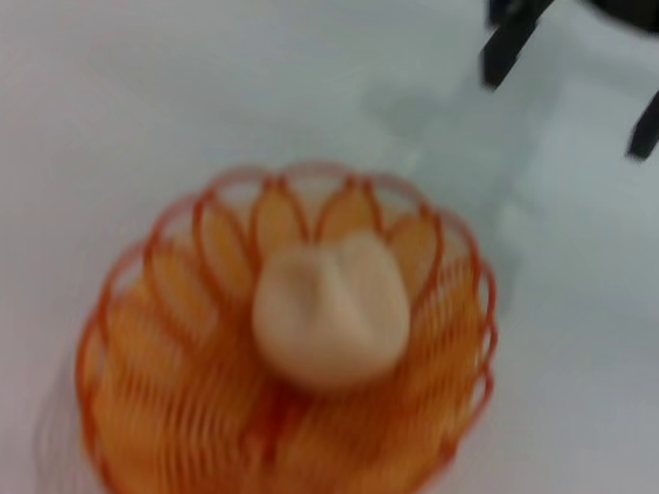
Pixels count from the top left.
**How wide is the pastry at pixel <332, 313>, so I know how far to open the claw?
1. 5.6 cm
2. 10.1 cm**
1.

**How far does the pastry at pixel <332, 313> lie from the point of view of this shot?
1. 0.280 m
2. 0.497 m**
1.

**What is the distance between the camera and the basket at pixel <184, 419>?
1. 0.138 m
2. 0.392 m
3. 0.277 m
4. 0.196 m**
3.

